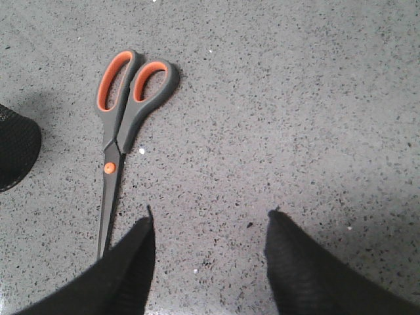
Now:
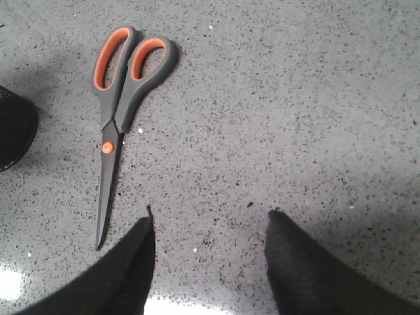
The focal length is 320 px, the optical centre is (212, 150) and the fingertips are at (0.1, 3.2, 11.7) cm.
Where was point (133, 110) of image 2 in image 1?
[135, 131]
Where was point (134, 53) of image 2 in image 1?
[137, 76]
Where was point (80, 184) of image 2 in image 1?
[82, 203]
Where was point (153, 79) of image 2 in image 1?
[155, 101]
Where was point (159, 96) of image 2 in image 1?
[160, 117]
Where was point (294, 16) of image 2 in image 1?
[291, 40]
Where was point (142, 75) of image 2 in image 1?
[144, 97]
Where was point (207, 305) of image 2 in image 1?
out of view
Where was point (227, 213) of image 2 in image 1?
[227, 234]
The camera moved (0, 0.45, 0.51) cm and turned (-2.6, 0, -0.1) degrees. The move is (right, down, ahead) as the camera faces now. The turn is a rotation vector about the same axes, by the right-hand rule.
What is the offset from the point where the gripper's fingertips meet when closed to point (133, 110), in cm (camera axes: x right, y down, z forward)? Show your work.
In image 1: (135, 131)
Lens distortion: small
Without the rotation = (135, 131) rotated by (2.6, 0, 0.1) degrees = (135, 116)
Parallax in y = 116 − 110 = 6 px, too small to triangulate
Estimated depth ≈ 27.6 cm
Right of the camera = (x − centre x) × depth ÷ focal length = (133 − 212) × 27.6 ÷ 320 = -6.8 cm
Down from the camera = (y − centre y) × depth ÷ focal length = (110 − 150) × 27.6 ÷ 320 = -3.5 cm
From the fingertips = (right, down, depth) − fingertips = (-6.8, -3.5, 27.6) − (0.1, 3.2, 11.7) = (-6.9, -6.7, 15.9) cm
Would the fingertips close on that exact spot? no
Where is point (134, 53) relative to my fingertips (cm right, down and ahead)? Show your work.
In image 1: (137, 76)
Lens distortion: small
Without the rotation = (137, 76) rotated by (2.6, 0, 0.1) degrees = (136, 60)
Parallax in y = 60 − 53 = 7 px, too small to triangulate
Estimated depth ≈ 28.8 cm
Right of the camera = (x − centre x) × depth ÷ focal length = (134 − 212) × 28.8 ÷ 320 = -7.0 cm
Down from the camera = (y − centre y) × depth ÷ focal length = (53 − 150) × 28.8 ÷ 320 = -8.7 cm
From the fingertips = (right, down, depth) − fingertips = (-7.0, -8.7, 28.8) − (0.1, 3.2, 11.7) = (-7.1, -11.9, 17.1) cm
Would the fingertips close on that exact spot? no
